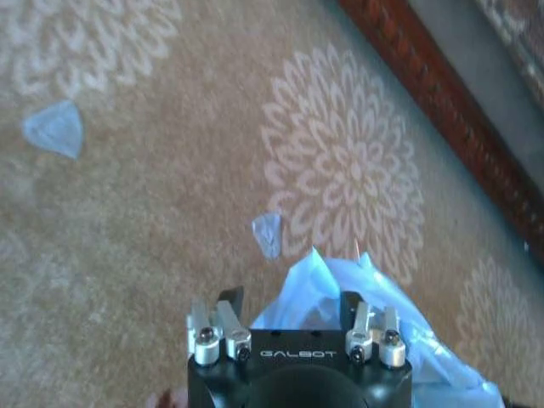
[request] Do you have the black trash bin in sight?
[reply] no
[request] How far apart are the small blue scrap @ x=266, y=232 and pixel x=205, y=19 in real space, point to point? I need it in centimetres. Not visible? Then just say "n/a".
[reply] Best guess: 29.5 cm.
